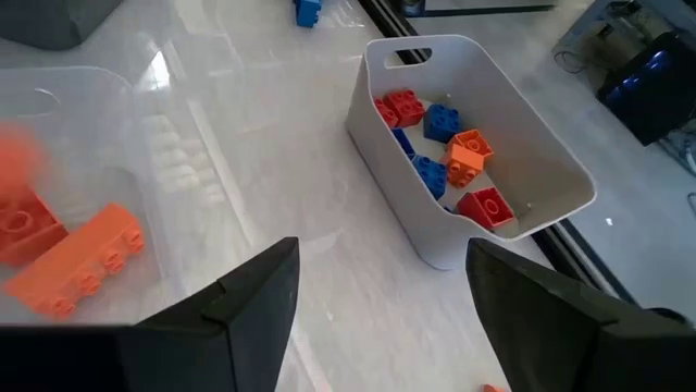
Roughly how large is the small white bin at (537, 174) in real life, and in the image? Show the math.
Physical size: about 19.9 cm
Edges: (403, 38), (518, 238)
Size in the image = sqrt((518 - 403)^2 + (238 - 38)^2) = 231 px
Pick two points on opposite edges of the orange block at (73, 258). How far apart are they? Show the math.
Physical size: about 3.3 cm
Edges: (61, 242), (97, 289)
Size in the image = sqrt((97 - 61)^2 + (289 - 242)^2) = 59 px
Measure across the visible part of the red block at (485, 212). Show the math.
Physical size: about 3.3 cm
Edges: (472, 193), (495, 226)
Size in the image = sqrt((495 - 472)^2 + (226 - 193)^2) = 40 px
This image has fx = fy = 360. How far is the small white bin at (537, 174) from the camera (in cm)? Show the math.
Depth = focal length * physical size / size in the image = 360 * 19.9 / 231 = 31.0 cm
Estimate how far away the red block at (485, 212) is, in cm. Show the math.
Depth = focal length * physical size / size in the image = 360 * 3.3 / 40 = 29.7 cm
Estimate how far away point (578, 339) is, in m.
0.061
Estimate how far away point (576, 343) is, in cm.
6.2
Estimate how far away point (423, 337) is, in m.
0.262
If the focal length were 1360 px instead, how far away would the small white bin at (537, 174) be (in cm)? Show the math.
Depth = focal length * physical size / size in the image = 1360 * 19.9 / 231 = 117.2 cm
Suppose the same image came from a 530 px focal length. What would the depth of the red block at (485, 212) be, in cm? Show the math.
Depth = focal length * physical size / size in the image = 530 * 3.3 / 40 = 43.7 cm
